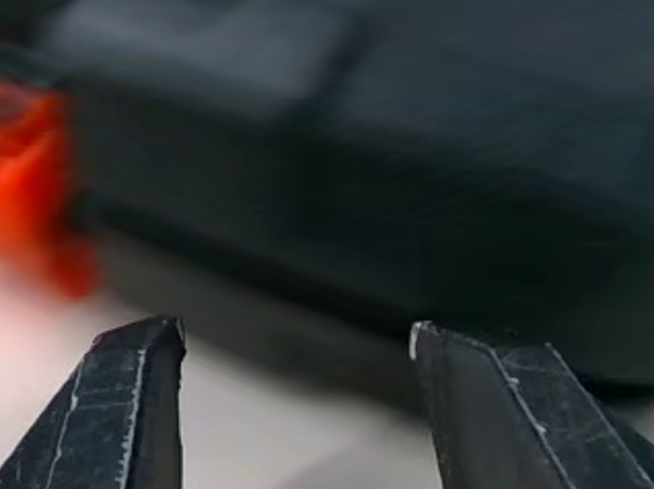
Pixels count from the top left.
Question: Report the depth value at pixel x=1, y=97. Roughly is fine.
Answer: The camera is 130 mm from pixel x=1, y=97.

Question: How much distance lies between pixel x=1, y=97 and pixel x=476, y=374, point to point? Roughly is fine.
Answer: Roughly 91 mm.

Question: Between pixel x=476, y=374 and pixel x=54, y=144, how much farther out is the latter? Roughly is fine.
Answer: 39 mm.

